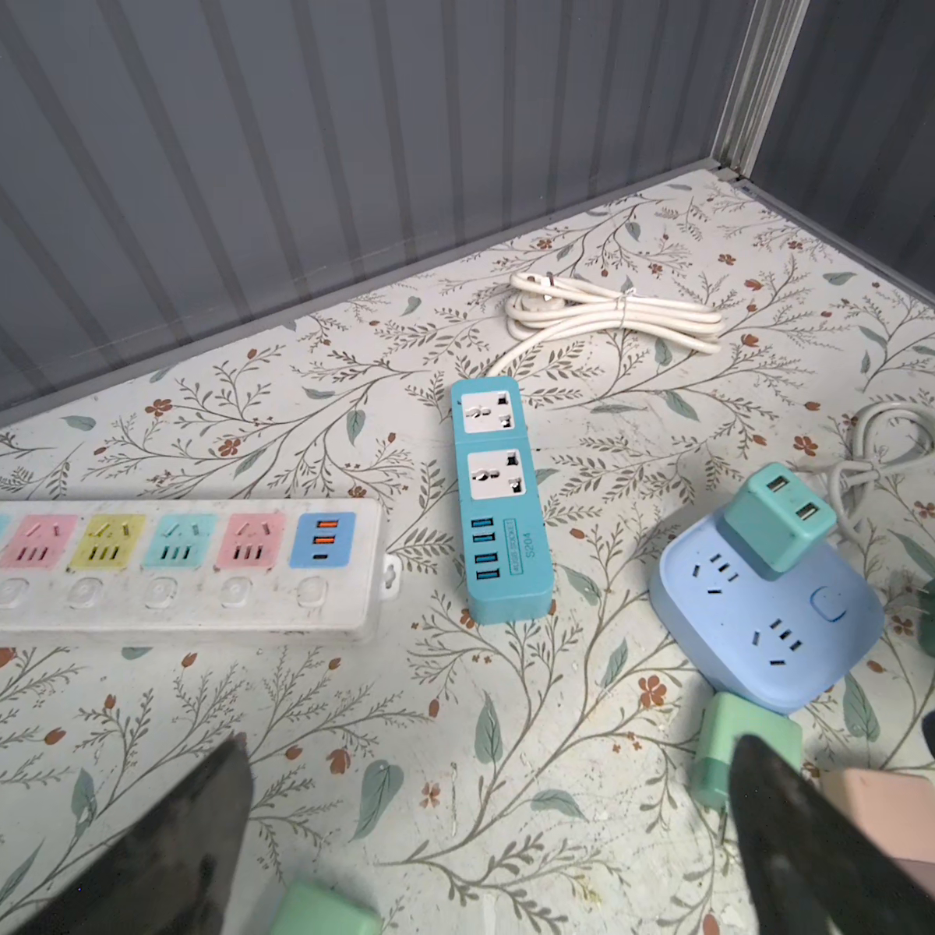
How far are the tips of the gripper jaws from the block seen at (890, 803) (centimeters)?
From the end effector fingertips to the block seen at (890, 803) it is 24.1 centimeters.
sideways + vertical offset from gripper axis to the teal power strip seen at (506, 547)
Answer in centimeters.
In gripper coordinates, pointing the fingers straight at the teal power strip seen at (506, 547) calls for a shift of 1.3 centimeters right and 8.5 centimeters down.
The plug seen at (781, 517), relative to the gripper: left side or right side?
Relative to the end effector, the plug seen at (781, 517) falls on the right.
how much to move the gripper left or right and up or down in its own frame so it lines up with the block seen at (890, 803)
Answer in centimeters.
The in-plane displacement from the gripper axis to the block seen at (890, 803) amounts to 17.9 centimeters right and 14.0 centimeters down.
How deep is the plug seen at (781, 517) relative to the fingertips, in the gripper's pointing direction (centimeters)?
Along the gripper's pointing direction, the plug seen at (781, 517) lies ahead of the fingertips by 15.7 centimeters.
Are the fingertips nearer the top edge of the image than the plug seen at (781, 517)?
No.
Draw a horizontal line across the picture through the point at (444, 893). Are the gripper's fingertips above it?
Yes.
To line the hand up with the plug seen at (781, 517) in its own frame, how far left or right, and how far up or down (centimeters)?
The alignment correction needed for the plug seen at (781, 517) in the end effector's frame is 14.6 centimeters right and 4.8 centimeters down.
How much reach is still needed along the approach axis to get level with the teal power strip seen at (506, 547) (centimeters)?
In the pointing direction, the distance still to close between the jaws and the teal power strip seen at (506, 547) is 18.8 centimeters.
